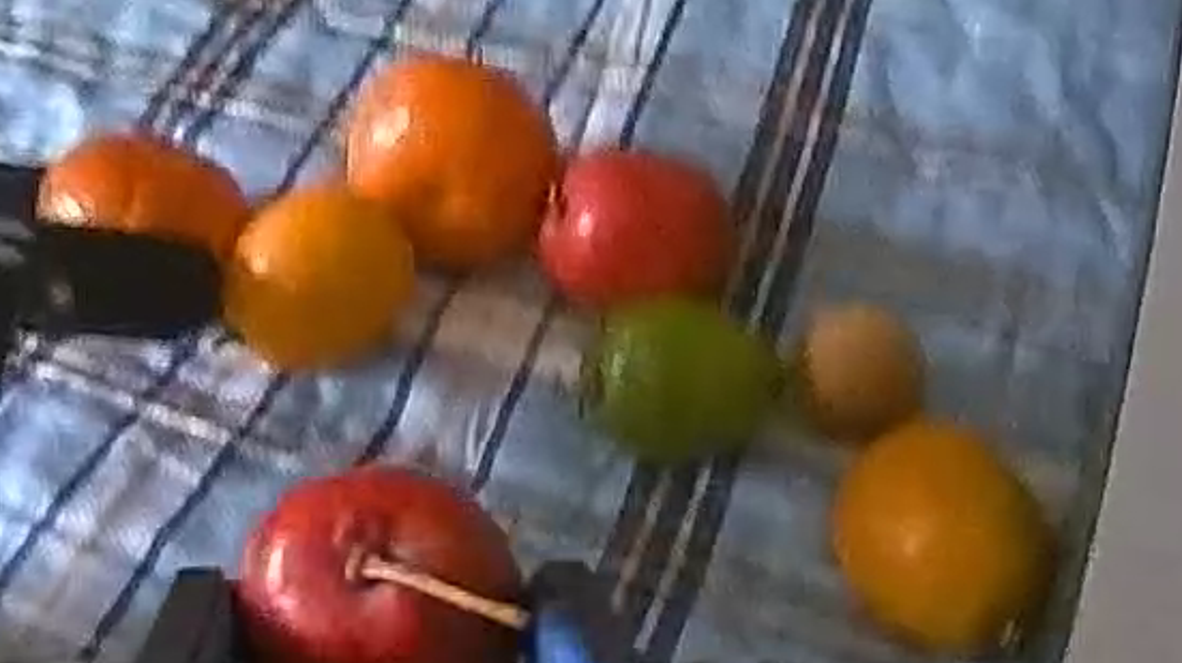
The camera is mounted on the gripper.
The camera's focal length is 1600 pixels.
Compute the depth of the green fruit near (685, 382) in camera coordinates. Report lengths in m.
0.255

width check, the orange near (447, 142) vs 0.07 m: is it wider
No

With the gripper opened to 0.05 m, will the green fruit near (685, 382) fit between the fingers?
Yes

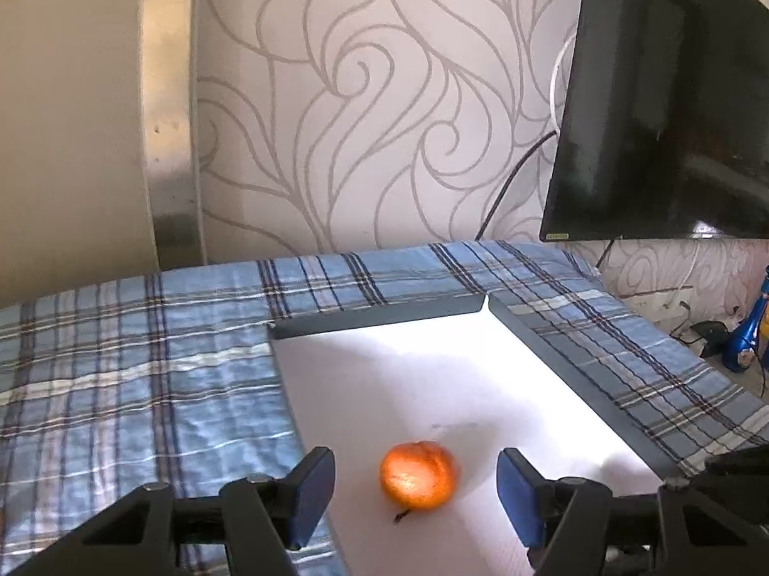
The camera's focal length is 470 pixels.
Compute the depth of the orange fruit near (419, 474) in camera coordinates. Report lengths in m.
0.218

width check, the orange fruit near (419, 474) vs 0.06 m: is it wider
No

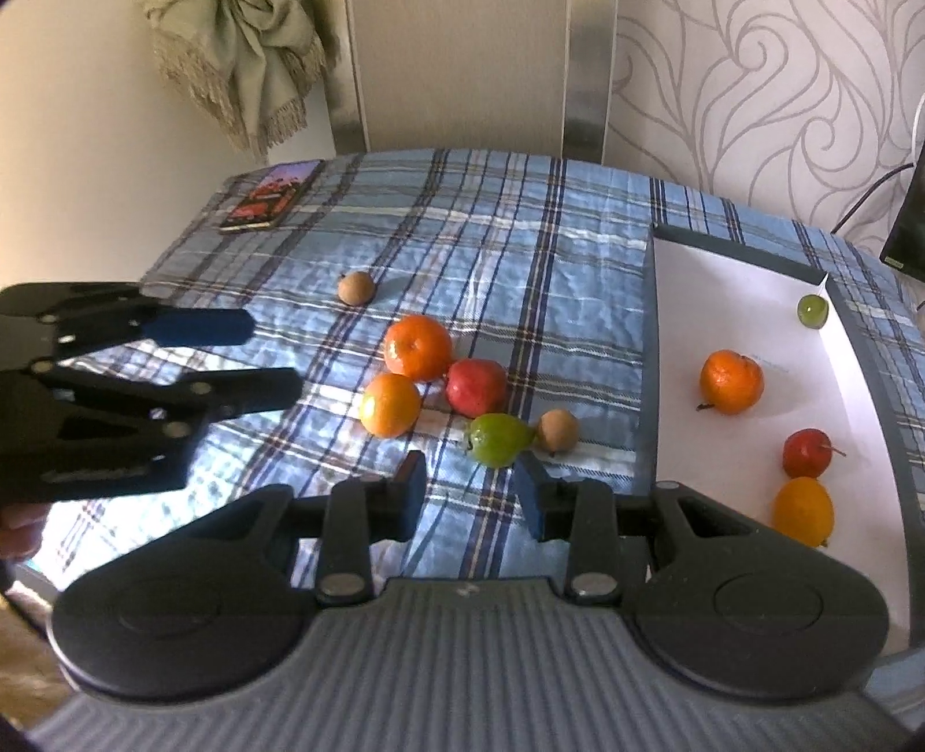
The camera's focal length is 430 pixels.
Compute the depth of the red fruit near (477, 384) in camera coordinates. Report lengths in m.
0.216

